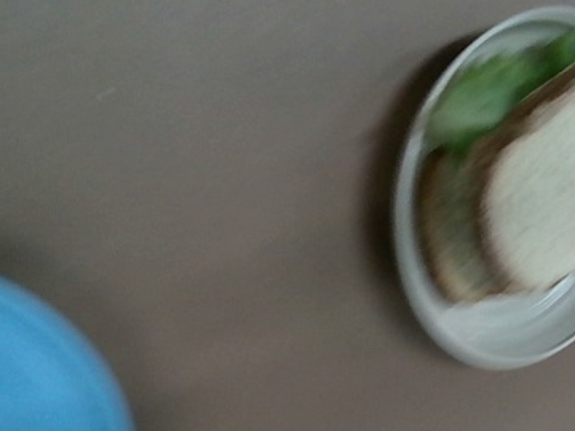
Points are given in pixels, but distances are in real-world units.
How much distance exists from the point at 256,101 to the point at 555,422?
1.021 feet

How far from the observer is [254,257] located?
300 millimetres

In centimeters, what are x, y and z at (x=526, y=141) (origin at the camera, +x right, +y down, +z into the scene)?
(11.3, -3.5, 28.8)

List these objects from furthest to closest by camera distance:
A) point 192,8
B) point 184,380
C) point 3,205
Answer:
point 184,380, point 192,8, point 3,205

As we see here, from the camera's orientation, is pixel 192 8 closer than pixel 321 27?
Yes

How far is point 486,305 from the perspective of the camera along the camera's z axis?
0.356 meters

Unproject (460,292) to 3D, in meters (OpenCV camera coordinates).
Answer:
(0.097, 0.043, 0.336)

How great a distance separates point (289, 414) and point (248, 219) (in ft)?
0.353

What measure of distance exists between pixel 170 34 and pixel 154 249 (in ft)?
0.299

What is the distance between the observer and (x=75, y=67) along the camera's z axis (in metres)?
0.256

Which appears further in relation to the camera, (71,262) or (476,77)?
(476,77)

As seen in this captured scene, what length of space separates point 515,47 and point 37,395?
0.291m

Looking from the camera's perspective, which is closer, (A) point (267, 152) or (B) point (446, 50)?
(A) point (267, 152)

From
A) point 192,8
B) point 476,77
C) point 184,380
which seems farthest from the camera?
point 476,77

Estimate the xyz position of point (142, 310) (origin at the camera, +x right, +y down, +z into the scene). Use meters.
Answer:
(-0.064, 0.043, 0.280)

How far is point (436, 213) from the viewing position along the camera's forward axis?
32.1 cm

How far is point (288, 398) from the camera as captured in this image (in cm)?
31.9

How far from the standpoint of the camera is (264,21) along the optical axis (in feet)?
0.940

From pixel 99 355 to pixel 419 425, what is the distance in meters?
0.195

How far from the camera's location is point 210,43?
0.277 metres

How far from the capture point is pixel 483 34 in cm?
34.0

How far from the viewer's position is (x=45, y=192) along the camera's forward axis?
257 mm

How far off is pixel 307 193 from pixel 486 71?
0.114 metres
